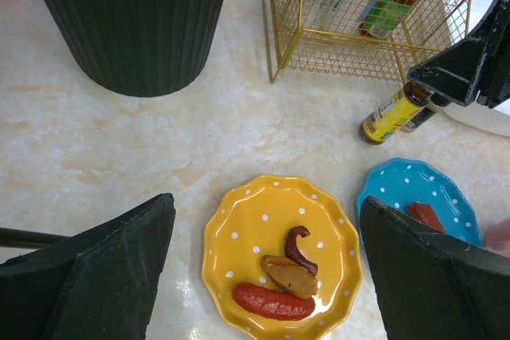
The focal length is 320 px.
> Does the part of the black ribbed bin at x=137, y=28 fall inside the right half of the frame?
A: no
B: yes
A
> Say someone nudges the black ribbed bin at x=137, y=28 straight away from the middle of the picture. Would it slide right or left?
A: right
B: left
B
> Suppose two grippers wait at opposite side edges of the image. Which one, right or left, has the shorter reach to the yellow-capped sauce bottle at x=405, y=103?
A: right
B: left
A
